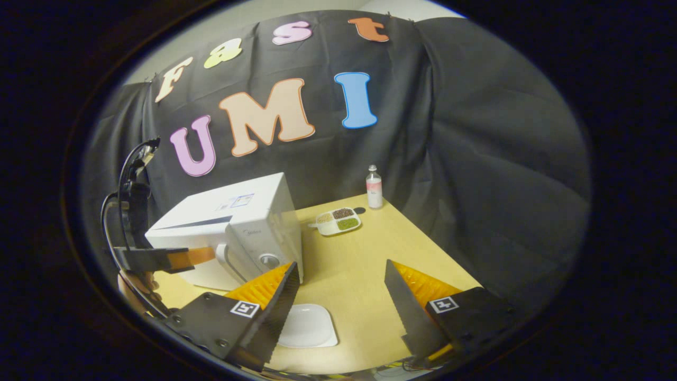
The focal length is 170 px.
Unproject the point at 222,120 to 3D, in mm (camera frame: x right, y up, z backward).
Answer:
(-494, 358, -532)

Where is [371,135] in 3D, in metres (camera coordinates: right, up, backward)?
(0.144, 0.301, -0.703)

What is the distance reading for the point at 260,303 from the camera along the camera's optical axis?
0.239 ft

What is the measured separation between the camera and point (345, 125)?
662mm

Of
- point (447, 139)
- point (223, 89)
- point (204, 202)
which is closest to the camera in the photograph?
point (204, 202)

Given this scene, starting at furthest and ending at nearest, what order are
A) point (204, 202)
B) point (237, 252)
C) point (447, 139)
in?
point (447, 139) → point (204, 202) → point (237, 252)

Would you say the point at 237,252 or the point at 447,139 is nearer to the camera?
the point at 237,252

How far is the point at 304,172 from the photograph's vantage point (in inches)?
28.20

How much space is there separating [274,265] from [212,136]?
664 millimetres

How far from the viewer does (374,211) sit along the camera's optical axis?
2.163ft

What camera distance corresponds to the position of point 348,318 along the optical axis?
0.898 ft

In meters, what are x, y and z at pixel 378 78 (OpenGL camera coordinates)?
(0.182, 0.606, -0.585)

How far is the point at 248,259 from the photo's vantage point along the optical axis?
0.965ft

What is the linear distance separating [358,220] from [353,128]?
0.432 meters

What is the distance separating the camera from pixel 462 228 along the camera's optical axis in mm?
714

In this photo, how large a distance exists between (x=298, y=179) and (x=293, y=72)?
21.39 inches

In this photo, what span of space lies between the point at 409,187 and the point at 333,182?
0.418 metres

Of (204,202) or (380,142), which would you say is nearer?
(204,202)

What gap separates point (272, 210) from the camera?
1.000ft

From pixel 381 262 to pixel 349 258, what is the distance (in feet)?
0.297

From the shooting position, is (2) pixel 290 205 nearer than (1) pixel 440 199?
Yes

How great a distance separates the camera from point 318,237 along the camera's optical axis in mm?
567

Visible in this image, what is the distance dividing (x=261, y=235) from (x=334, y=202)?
1.718 feet
